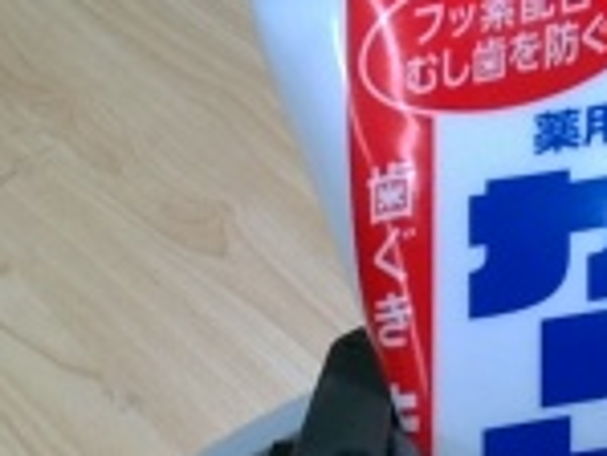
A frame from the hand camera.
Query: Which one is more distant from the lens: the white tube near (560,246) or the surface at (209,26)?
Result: The surface at (209,26), I'd say.
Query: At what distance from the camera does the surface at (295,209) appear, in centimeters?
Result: Estimated at 35.1 cm.
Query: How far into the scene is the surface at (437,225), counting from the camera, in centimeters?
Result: Maybe 7.3 cm.
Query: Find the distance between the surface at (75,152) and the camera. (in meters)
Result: Depth: 0.387 m.
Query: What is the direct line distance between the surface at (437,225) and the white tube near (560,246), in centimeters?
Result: About 1.0 cm.
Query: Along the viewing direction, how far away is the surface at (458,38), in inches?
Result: About 2.7 in.
